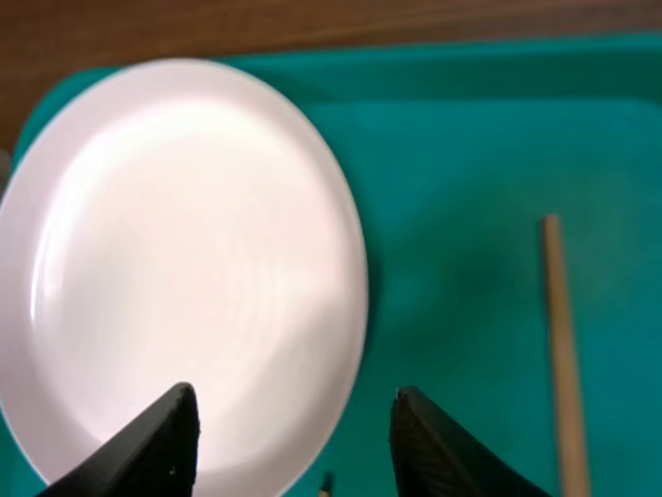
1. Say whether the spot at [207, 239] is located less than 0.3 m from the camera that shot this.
yes
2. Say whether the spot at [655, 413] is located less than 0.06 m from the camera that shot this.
no
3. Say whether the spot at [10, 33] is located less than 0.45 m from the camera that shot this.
yes
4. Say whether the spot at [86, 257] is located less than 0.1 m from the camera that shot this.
no
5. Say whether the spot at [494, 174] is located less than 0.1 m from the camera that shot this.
no
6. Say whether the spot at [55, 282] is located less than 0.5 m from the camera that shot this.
yes
